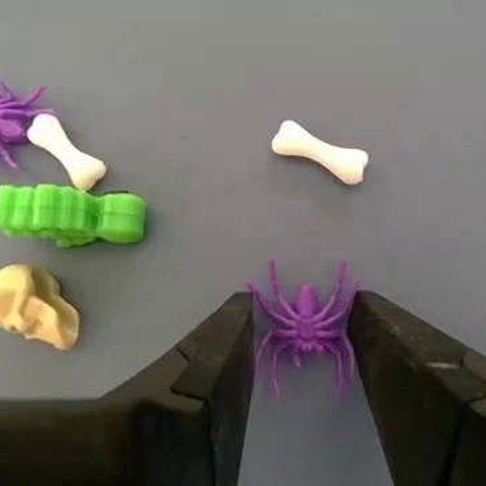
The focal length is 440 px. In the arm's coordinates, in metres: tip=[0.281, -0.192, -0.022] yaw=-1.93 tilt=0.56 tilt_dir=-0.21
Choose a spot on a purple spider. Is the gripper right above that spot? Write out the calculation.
Purple spider: pixel (304, 313)
Spot straight below the gripper: (306, 315)
Gap right in the picture: about 0.000 m
Gap up in the picture: about 0.001 m
Picture right, in the arm's axes = (cos(yaw), sin(yaw)) = (cos(-1.93), sin(-1.93)) = (-0.352, -0.936)
Picture up, in the arm's axes = (-sin(yaw), cos(yaw)) = (0.936, -0.352)
Move = gap right * picture right + gap up * picture up = 0.000 * (-0.352, -0.936) + 0.001 * (0.936, -0.352) = (0.001, 0.000) m
Goal = tip + move = (0.281, -0.192) + (0.001, 0.000) = (0.282, -0.192) m
Distance to move = sqrt(0.001^2 + 0.000^2) = 0.001 m
Lined up (within 0.02 m)? 0.001 < 0.02, so yes
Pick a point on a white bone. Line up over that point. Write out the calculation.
White bone: pixel (320, 153)
Spot straight below the gripper: (306, 315)
Gap right in the picture: about 0.005 m
Gap up in the picture: about 0.039 m
Picture right, in the arm's axes = (cos(yaw), sin(yaw)) = (cos(-1.93), sin(-1.93)) = (-0.352, -0.936)
Picture up, in the arm's axes = (-sin(yaw), cos(yaw)) = (0.936, -0.352)
Move = gap right * picture right + gap up * picture up = 0.005 * (-0.352, -0.936) + 0.039 * (0.936, -0.352) = (0.035, -0.018) m
Goal = tip + move = (0.281, -0.192) + (0.035, -0.018) = (0.316, -0.210) m
Distance to move = sqrt(0.035^2 + (-0.018)^2) = 0.039 m
Lined up already (within 0.02 m)? 0.039 >= 0.02, so no
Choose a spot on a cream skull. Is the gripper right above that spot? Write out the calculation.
Cream skull: pixel (34, 304)
Spot straight below the gripper: (306, 315)
Gap right in the picture: about -0.061 m
Gap up in the picture: about 0.002 m
Picture right, in the arm's axes = (cos(yaw), sin(yaw)) = (cos(-1.93), sin(-1.93)) = (-0.352, -0.936)
Picture up, in the arm's axes = (-sin(yaw), cos(yaw)) = (0.936, -0.352)
Move = gap right * picture right + gap up * picture up = -0.061 * (-0.352, -0.936) + 0.002 * (0.936, -0.352) = (0.023, 0.056) m
Goal = tip + move = (0.281, -0.192) + (0.023, 0.056) = (0.304, -0.136) m
Distance to move = sqrt(0.023^2 + 0.056^2) = 0.061 m
Lined up (within 0.02 m)? 0.061 >= 0.02, so no
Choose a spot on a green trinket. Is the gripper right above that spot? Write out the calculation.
Green trinket: pixel (66, 213)
Spot straight below the gripper: (306, 315)
Gap right in the picture: about -0.053 m
Gap up in the picture: about 0.023 m
Picture right, in the arm's axes = (cos(yaw), sin(yaw)) = (cos(-1.93), sin(-1.93)) = (-0.352, -0.936)
Picture up, in the arm's axes = (-sin(yaw), cos(yaw)) = (0.936, -0.352)
Move = gap right * picture right + gap up * picture up = -0.053 * (-0.352, -0.936) + 0.023 * (0.936, -0.352) = (0.040, 0.042) m
Goal = tip + move = (0.281, -0.192) + (0.040, 0.042) = (0.321, -0.150) m
Distance to move = sqrt(0.040^2 + 0.042^2) = 0.058 m
Lined up (within 0.02 m)? 0.058 >= 0.02, so no
